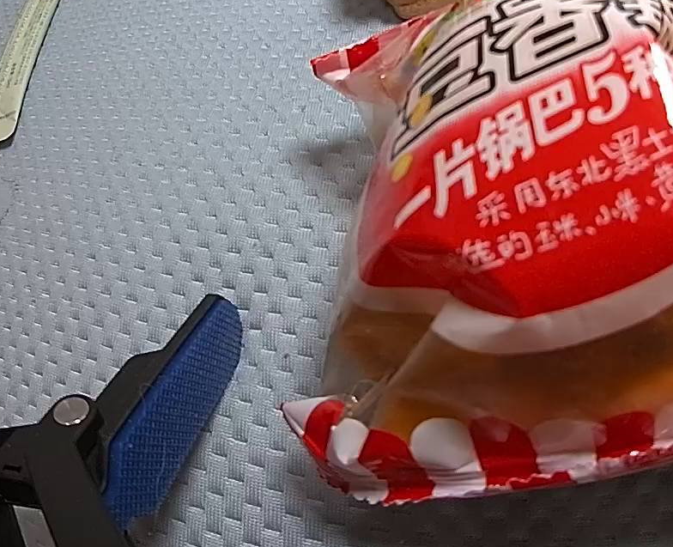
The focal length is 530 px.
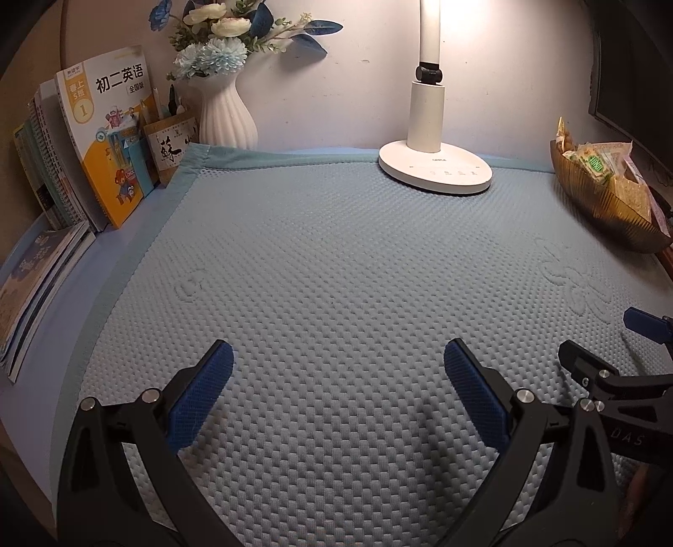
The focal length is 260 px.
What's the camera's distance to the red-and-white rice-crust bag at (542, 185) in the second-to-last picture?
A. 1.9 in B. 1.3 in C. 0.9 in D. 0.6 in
A. 1.9 in
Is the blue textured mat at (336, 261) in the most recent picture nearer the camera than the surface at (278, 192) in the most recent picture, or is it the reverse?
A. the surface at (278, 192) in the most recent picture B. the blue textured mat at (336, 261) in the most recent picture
B. the blue textured mat at (336, 261) in the most recent picture
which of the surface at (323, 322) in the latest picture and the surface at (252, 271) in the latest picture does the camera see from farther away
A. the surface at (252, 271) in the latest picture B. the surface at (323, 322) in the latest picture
A. the surface at (252, 271) in the latest picture
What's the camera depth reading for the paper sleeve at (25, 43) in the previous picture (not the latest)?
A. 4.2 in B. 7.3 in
B. 7.3 in
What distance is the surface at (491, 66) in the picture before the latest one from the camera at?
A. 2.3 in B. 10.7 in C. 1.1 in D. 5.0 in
A. 2.3 in
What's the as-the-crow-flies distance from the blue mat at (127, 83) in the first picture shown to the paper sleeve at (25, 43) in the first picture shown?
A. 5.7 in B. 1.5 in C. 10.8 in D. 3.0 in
D. 3.0 in
